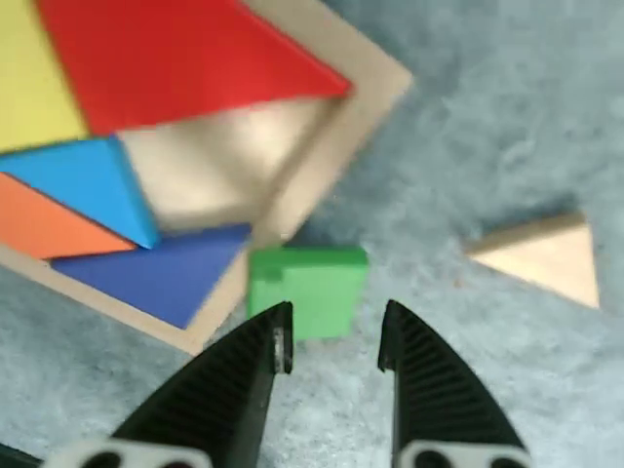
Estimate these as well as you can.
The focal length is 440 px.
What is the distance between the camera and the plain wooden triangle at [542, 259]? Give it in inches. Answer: 5.0 inches
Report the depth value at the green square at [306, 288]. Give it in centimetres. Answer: 13.1 centimetres
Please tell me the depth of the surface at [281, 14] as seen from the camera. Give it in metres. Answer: 0.100 metres
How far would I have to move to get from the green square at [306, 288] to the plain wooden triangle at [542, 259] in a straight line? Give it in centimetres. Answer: 6.9 centimetres
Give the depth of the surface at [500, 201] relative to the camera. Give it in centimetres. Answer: 12.9 centimetres
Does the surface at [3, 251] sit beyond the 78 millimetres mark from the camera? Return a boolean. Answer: true
